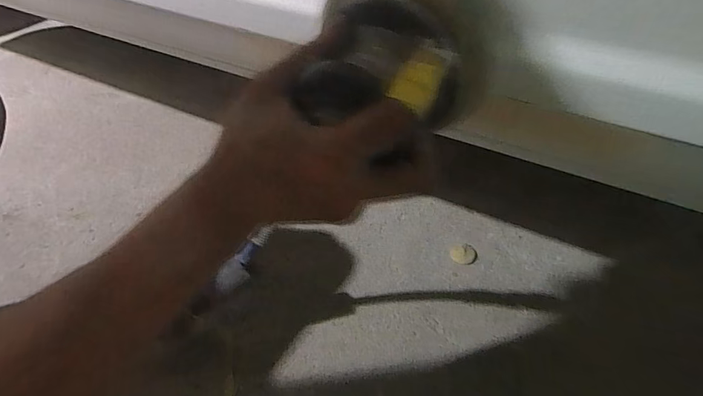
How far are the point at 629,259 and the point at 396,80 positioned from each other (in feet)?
1.72

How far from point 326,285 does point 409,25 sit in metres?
0.39

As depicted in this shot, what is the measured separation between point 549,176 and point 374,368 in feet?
1.12

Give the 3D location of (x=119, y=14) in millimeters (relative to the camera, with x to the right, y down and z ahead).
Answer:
(-233, -183, 411)

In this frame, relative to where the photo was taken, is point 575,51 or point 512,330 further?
point 512,330

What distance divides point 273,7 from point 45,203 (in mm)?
600

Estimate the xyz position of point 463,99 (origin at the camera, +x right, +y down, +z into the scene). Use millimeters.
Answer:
(74, -65, 270)

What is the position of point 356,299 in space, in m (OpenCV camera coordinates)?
(0.006, 0.133, 0.537)

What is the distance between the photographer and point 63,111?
854 millimetres

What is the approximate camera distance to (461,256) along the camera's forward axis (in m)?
0.58

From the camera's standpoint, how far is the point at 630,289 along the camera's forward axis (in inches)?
20.44

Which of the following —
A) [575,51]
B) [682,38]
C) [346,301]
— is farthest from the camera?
[346,301]

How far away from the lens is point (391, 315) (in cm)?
51.7

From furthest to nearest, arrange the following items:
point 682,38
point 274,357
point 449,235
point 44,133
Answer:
point 44,133
point 449,235
point 274,357
point 682,38

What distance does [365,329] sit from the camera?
0.51 m

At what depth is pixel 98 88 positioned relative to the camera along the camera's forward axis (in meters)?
0.92

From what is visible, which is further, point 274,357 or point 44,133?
point 44,133

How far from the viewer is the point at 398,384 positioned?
1.533ft

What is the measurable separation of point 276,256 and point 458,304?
255 millimetres

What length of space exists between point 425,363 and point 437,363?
14 millimetres

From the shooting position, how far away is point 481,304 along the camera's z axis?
1.734 ft

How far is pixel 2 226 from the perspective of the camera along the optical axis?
2.094 feet

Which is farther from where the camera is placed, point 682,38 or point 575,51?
point 575,51
